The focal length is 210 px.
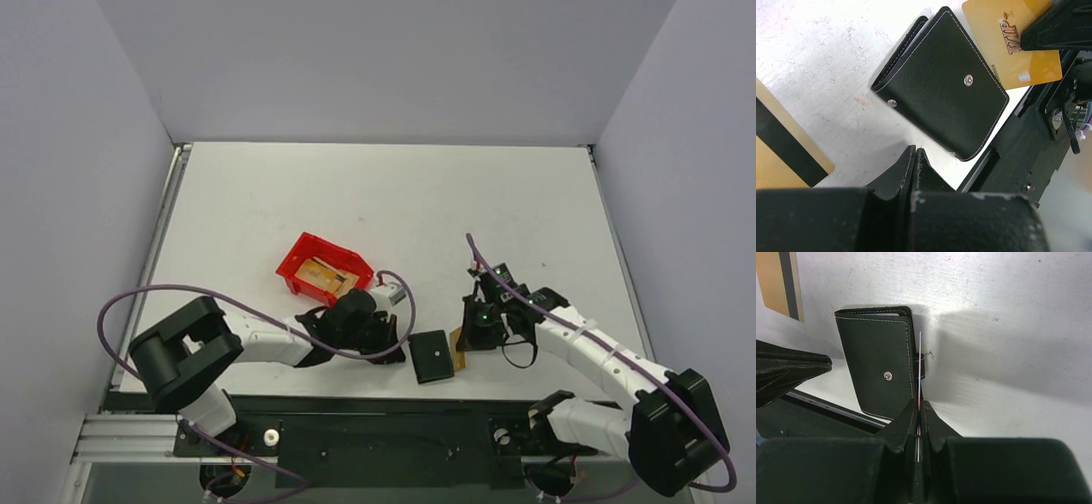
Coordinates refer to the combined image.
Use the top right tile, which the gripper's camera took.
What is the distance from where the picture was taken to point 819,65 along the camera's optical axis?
12.2cm

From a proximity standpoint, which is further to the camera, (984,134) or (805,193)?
(984,134)

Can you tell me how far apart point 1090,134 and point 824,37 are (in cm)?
47.5

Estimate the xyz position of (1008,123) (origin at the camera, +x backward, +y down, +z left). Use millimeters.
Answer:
(-247, -6, -102)

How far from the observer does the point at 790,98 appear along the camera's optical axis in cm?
11.6

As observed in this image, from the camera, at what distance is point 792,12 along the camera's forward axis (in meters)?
0.111

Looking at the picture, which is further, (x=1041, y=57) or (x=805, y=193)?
(x=1041, y=57)

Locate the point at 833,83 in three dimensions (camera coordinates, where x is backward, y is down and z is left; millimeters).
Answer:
(-128, -28, 55)

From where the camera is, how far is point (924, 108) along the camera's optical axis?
14.9cm

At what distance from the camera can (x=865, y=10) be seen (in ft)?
0.436

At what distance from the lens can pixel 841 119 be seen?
134 millimetres

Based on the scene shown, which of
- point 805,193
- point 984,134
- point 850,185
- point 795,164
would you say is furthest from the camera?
point 984,134

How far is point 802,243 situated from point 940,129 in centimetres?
13.5

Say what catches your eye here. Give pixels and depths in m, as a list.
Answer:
- gold credit card (1008, 47): 0.158 m

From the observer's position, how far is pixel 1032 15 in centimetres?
13.7

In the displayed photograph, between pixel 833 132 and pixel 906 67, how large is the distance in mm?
63

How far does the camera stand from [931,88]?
0.148 meters

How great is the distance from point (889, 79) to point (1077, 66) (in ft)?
0.964
